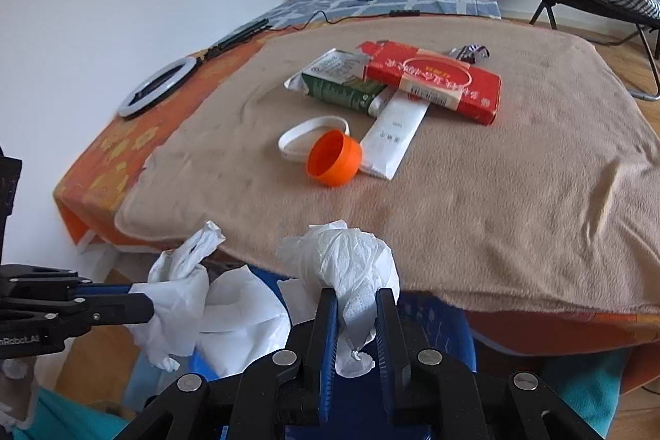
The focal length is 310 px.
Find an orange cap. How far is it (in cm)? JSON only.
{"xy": [333, 162], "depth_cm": 24.9}
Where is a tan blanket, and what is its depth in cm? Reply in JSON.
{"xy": [556, 208], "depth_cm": 20.8}
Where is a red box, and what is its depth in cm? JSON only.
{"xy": [465, 89], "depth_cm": 27.4}
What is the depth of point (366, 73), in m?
0.282
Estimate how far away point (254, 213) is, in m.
0.262
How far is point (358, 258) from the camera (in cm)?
12.0
